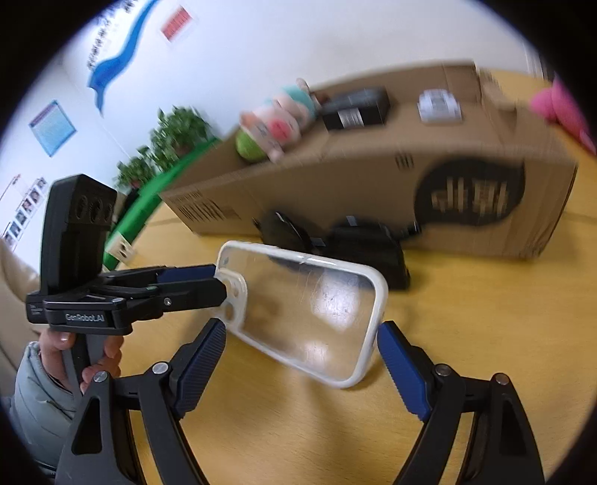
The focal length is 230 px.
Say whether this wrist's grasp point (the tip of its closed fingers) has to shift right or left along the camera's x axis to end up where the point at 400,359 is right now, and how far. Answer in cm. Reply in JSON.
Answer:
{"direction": "right", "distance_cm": 3.9}

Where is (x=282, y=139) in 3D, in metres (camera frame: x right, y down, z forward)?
(-0.029, -0.199, 0.347)

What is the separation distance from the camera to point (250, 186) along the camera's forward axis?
0.179m

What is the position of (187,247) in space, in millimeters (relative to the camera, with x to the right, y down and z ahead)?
(-182, -17, 342)

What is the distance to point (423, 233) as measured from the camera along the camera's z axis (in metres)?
0.137

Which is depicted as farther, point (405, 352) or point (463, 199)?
point (463, 199)

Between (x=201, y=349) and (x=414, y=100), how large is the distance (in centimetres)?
46.0

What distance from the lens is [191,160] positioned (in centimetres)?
112.4

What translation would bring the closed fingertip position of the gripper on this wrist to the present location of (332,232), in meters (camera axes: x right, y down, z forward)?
(0.020, -0.053, 0.019)

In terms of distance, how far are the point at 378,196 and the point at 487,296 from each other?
0.324 feet

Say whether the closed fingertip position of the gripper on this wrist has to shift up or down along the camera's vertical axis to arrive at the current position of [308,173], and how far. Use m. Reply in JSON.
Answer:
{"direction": "up", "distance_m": 0.091}

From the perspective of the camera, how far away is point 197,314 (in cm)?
22.9

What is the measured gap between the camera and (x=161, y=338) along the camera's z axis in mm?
233

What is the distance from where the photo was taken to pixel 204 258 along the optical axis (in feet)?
0.966

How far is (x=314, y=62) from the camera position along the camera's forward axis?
26.35 inches

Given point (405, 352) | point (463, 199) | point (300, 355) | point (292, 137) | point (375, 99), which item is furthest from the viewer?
point (292, 137)

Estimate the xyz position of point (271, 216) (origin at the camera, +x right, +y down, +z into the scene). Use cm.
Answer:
(-2.3, -3.4, 18.5)

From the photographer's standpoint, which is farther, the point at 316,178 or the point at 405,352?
the point at 316,178

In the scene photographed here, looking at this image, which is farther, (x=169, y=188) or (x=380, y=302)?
(x=169, y=188)

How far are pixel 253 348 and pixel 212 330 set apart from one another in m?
0.087

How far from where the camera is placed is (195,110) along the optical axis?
3.504 ft

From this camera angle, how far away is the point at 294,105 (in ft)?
1.119

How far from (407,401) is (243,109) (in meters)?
1.280

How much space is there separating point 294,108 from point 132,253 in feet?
1.764

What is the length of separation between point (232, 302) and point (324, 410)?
10.5 cm

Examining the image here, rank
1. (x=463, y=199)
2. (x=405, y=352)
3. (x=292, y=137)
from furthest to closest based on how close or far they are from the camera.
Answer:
(x=292, y=137) → (x=463, y=199) → (x=405, y=352)

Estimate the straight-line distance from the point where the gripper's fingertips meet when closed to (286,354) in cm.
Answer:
3.5
